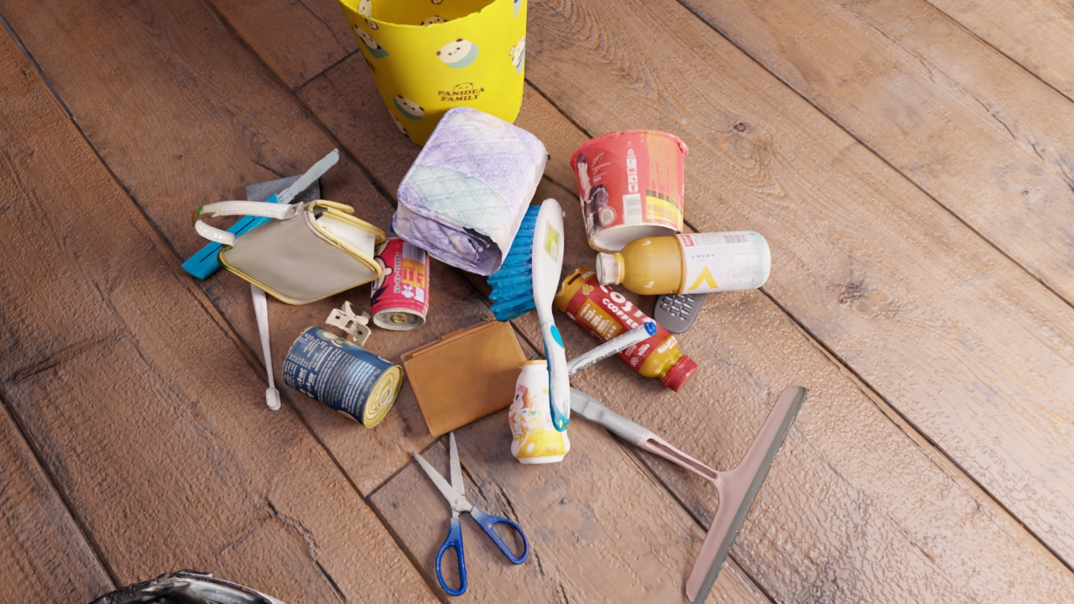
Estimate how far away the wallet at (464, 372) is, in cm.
87.0
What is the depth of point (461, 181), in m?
0.83
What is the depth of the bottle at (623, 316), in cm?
86.8
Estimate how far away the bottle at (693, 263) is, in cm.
86.1
